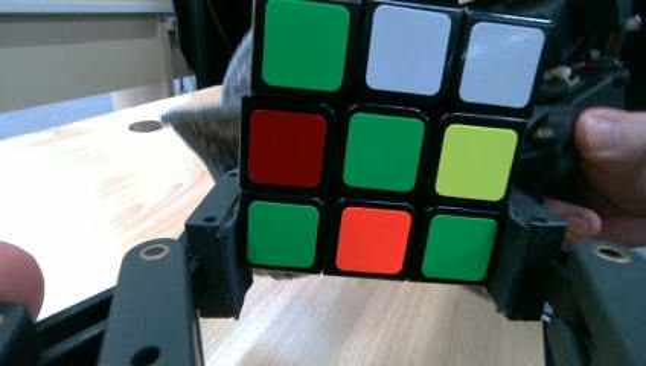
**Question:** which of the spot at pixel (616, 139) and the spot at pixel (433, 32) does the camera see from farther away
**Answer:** The spot at pixel (616, 139).

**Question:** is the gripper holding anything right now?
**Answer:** yes, it has a puzzle cube between its two black jaws.

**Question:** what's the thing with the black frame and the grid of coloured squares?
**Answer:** it's a rubik's cube-style puzzle that hasn't been solved.

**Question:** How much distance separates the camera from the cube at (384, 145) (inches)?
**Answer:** 2.9 in.

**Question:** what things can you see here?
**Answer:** there's a scrambled puzzle cube, black gripper jaws, something grey and furry behind the cube, a light wooden table and parts of someone's fingers.

